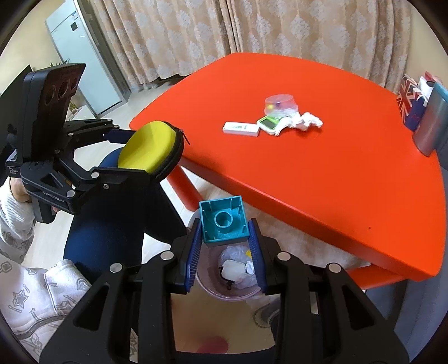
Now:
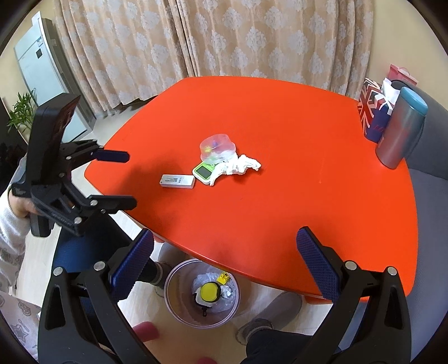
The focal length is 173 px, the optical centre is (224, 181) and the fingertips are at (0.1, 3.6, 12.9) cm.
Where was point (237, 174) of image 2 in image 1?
[301, 128]
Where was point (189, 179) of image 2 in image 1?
[254, 127]
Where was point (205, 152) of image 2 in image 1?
[269, 107]
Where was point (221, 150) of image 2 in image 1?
[285, 107]
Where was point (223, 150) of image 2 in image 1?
[287, 107]
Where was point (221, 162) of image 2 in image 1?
[285, 116]
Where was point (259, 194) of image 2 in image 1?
[320, 148]
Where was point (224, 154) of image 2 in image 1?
[288, 111]
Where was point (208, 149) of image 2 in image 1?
[272, 105]
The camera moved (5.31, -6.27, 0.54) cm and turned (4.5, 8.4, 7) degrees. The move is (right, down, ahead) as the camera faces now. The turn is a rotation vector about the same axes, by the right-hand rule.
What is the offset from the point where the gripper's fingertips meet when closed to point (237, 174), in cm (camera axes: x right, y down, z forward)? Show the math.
Same point in image 1: (301, 128)
Lens distortion: too large to triangulate
Depth ≈ 25.3 cm
Right of the camera = (x − centre x) × depth / focal length = (237 − 224) × 25.3 / 173 = 1.9 cm
Down from the camera = (y − centre y) × depth / focal length = (174 − 181) × 25.3 / 173 = -1.0 cm
Offset = (right, down, depth) − fingertips = (1.9, -1.0, 25.3) − (0.1, 3.6, 12.9) = (1.8, -4.6, 12.4) cm
Would closing now pinch that exact spot? no
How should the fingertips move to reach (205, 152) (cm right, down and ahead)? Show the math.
Same point in image 1: (269, 107)
Lens distortion: too large to triangulate
Depth ≈ 27.2 cm
Right of the camera = (x − centre x) × depth / focal length = (205 − 224) × 27.2 / 173 = -3.0 cm
Down from the camera = (y − centre y) × depth / focal length = (152 − 181) × 27.2 / 173 = -4.6 cm
Offset = (right, down, depth) − fingertips = (-3.0, -4.6, 27.2) − (0.1, 3.6, 12.9) = (-3.1, -8.2, 14.3) cm
Would closing now pinch that exact spot? no
